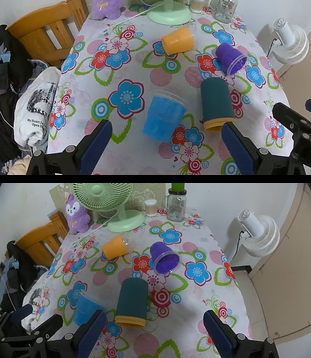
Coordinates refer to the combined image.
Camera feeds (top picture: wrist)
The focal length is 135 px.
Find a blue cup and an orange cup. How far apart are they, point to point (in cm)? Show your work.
Blue cup: pixel (164, 115), depth: about 22.1 cm
Orange cup: pixel (179, 41), depth: about 33.0 cm
Difference across the image: about 16.3 cm
Depth difference = 33.0 - 22.1 = 10.9 cm
Straight-line distance = sqrt(difference across the image^2 + depth difference^2) = sqrt(16.3^2 + 10.9^2) = 19.6 cm
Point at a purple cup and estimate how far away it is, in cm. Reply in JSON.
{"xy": [230, 59], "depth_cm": 30.6}
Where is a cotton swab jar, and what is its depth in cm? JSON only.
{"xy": [197, 2], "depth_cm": 46.9}
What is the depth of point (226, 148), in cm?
24.6
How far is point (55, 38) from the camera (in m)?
0.542
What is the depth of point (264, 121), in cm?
27.8
